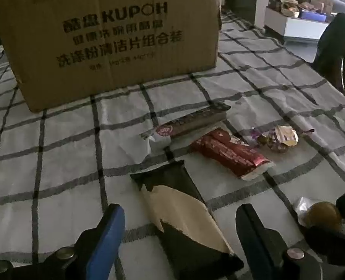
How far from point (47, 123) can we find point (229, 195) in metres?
0.193

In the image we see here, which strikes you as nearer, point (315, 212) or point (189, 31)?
point (315, 212)

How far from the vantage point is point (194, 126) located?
19.0cm

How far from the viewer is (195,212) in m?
0.137

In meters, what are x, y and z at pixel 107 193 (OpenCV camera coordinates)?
(-0.046, 0.038, 0.161)

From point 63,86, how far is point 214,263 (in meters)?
0.219

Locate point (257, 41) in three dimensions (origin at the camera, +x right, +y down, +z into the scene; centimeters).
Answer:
(13.9, -16.4, 34.8)

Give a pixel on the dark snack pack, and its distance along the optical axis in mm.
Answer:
(186, 225), 131 mm

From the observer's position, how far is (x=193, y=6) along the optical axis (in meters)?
0.212

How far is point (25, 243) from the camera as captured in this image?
0.130 m

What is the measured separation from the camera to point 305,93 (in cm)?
23.8

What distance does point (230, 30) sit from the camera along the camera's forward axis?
39.6 centimetres

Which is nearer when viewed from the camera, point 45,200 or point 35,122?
point 45,200

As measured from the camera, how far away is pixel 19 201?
15.6 centimetres

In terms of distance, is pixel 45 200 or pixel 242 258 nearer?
pixel 242 258

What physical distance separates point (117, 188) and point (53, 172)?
6.0 cm

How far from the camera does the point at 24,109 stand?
9.77 inches

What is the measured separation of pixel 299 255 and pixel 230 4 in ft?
11.852
